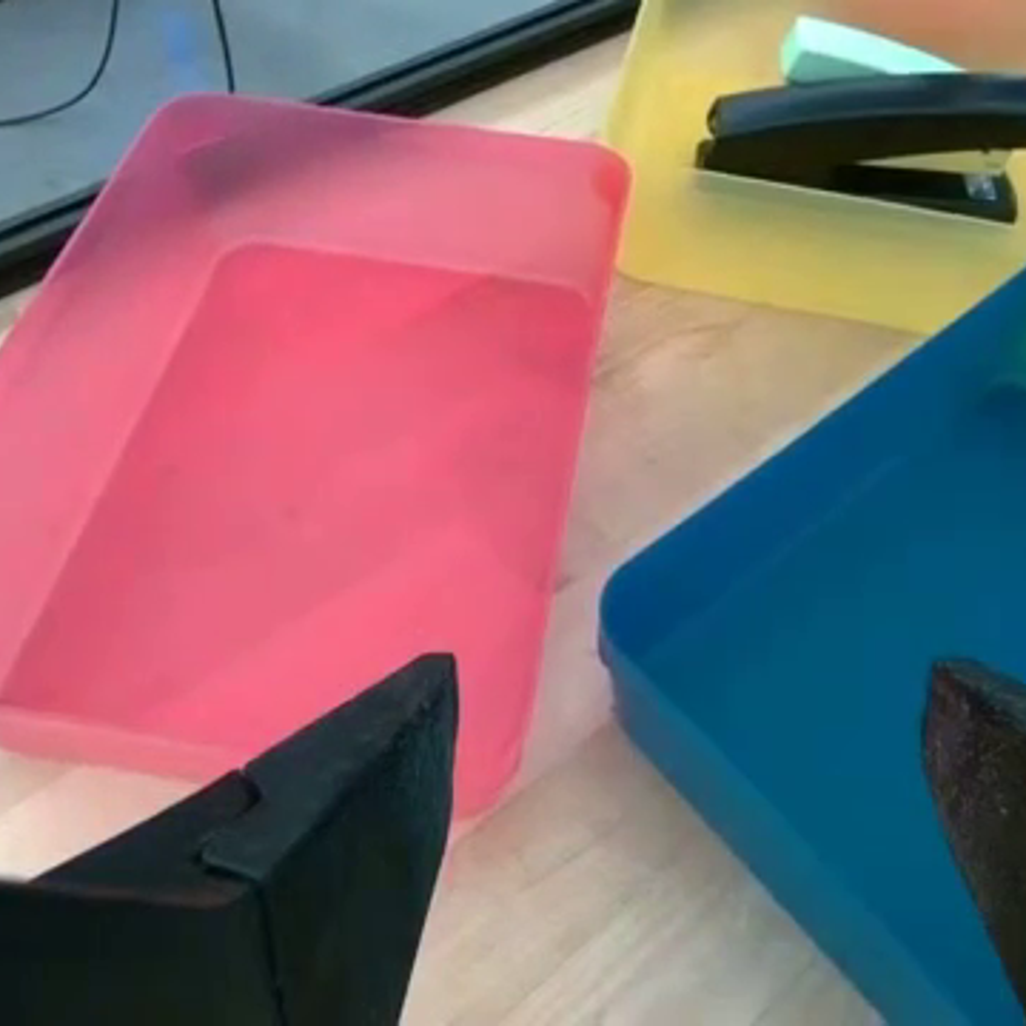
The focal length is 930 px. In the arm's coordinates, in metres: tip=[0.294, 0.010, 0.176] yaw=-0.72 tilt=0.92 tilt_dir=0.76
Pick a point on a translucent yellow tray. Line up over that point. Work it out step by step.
Translucent yellow tray: at (770, 243)
Where the gripper would land: (559, 932)
Error right in the picture ≈ 0.078 m
Error up in the picture ≈ 0.257 m
Picture right, in the arm's axes = (cos(yaw), sin(yaw)) = (cos(-0.72), sin(-0.72)) = (0.752, -0.659)
Picture up, in the arm's axes = (-sin(yaw), cos(yaw)) = (0.659, 0.752)
Move = error right × picture right + error up × picture up = 0.078 × (0.752, -0.659) + 0.257 × (0.659, 0.752) = (0.228, 0.142) m
Target = tip + move = (0.294, 0.010) + (0.228, 0.142) = (0.522, 0.152) m
Length of the move = √(0.228² + 0.142²) = 0.269 m
Lined up before moving (within 0.02 m)? 0.269 ≥ 0.02, so no
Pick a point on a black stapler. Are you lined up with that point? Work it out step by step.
Black stapler: at (813, 138)
Where the gripper would land: (559, 932)
Error right in the picture ≈ 0.103 m
Error up in the picture ≈ 0.324 m
Picture right, in the arm's axes = (cos(yaw), sin(yaw)) = (cos(-0.72), sin(-0.72)) = (0.752, -0.659)
Picture up, in the arm's axes = (-sin(yaw), cos(yaw)) = (0.659, 0.752)
Move = error right × picture right + error up × picture up = 0.103 × (0.752, -0.659) + 0.324 × (0.659, 0.752) = (0.291, 0.176) m
Target = tip + move = (0.294, 0.010) + (0.291, 0.176) = (0.585, 0.186) m
Length of the move = √(0.291² + 0.176²) = 0.340 m
Lined up (within 0.02 m)? 0.340 ≥ 0.02, so no
